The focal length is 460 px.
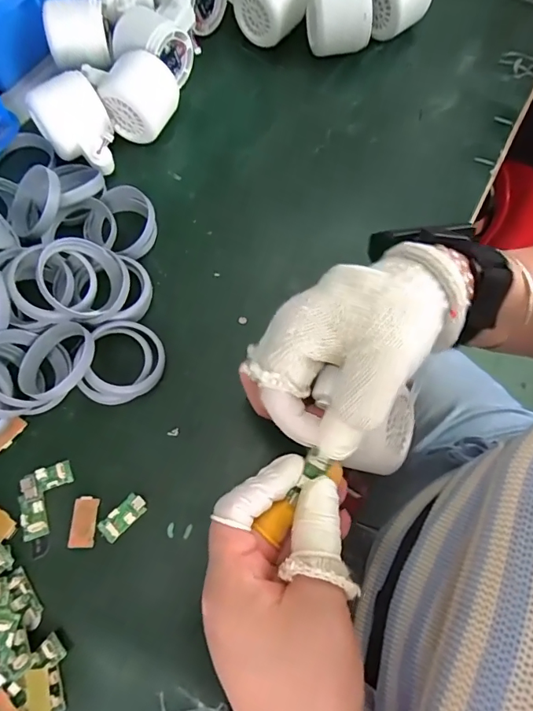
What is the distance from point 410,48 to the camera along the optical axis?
1.524 ft

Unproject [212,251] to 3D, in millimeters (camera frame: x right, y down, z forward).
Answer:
(-46, -89, 393)

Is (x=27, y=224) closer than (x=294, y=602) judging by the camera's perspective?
No

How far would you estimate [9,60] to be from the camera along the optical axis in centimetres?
43.3

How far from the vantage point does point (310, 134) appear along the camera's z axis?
1.420ft

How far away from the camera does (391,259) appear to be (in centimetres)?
26.1

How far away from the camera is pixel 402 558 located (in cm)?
34.0

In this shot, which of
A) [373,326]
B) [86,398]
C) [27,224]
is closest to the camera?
[373,326]

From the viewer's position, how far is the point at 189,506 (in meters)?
0.314

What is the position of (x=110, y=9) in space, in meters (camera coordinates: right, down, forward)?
(-0.150, -0.334, 0.445)

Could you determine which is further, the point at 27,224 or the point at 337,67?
the point at 337,67

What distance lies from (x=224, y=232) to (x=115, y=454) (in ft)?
0.669

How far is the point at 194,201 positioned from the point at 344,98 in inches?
7.16

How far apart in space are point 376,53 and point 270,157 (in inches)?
6.59

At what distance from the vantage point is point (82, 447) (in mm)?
330

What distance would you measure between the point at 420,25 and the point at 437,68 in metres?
0.051

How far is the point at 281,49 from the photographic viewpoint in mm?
474

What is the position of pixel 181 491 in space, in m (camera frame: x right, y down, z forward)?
(-0.059, 0.093, 0.317)

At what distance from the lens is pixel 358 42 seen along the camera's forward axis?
444 mm

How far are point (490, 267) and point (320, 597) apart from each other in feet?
0.660

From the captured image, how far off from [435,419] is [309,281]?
0.729ft

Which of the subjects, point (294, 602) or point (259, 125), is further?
point (259, 125)

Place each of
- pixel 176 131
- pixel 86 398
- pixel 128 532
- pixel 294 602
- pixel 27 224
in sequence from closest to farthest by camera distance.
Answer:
pixel 294 602, pixel 128 532, pixel 86 398, pixel 27 224, pixel 176 131
